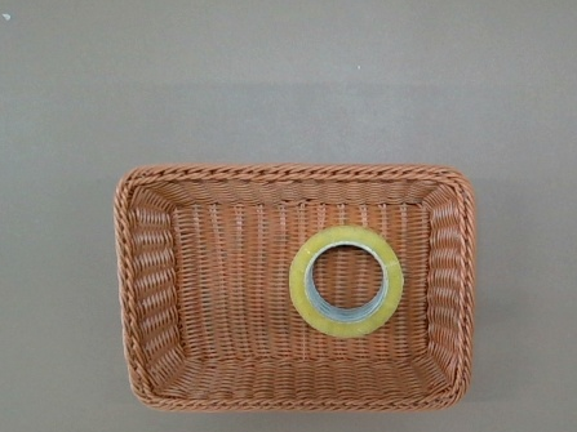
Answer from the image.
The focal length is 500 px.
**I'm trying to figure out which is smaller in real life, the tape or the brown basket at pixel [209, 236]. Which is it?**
The tape

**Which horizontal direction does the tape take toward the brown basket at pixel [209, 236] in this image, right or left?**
Left

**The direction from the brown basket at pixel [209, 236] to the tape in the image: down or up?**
Down

